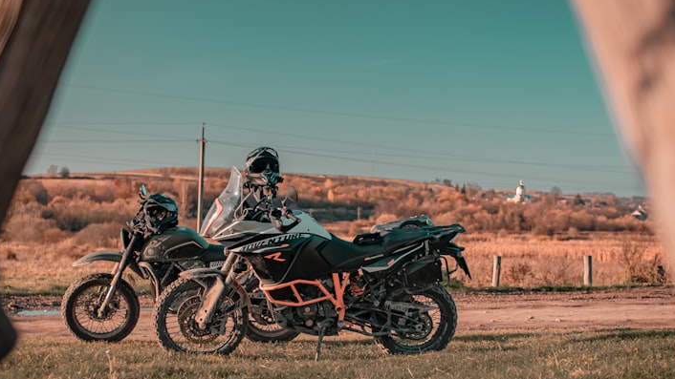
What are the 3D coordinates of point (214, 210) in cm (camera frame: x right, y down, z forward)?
(-132, 23, 768)

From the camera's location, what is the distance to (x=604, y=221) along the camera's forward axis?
201 ft

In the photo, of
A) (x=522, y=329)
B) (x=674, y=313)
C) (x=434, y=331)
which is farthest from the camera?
(x=674, y=313)

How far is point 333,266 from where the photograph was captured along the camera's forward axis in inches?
292

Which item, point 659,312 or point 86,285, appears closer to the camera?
point 86,285

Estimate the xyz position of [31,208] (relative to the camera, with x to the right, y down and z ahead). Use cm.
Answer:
(-1972, 124, 4586)

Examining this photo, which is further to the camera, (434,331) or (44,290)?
(44,290)

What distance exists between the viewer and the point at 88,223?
43914mm

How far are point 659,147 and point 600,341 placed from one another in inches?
289

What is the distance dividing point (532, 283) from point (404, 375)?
1259 centimetres

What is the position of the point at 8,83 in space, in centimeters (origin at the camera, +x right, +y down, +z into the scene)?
(-75, -24, 162)

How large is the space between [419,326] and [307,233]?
1582mm

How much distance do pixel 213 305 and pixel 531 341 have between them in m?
3.74

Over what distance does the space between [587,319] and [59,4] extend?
423 inches

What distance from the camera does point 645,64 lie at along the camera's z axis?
1148 mm

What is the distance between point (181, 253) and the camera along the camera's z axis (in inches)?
324

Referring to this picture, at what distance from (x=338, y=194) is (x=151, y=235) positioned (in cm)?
6371

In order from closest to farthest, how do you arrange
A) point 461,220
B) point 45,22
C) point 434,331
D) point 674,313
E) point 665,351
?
point 45,22 → point 665,351 → point 434,331 → point 674,313 → point 461,220

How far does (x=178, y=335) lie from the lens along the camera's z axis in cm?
789

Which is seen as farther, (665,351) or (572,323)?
(572,323)

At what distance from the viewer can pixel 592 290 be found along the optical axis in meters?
15.5

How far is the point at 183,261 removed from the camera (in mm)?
8272

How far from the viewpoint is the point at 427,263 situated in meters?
7.57
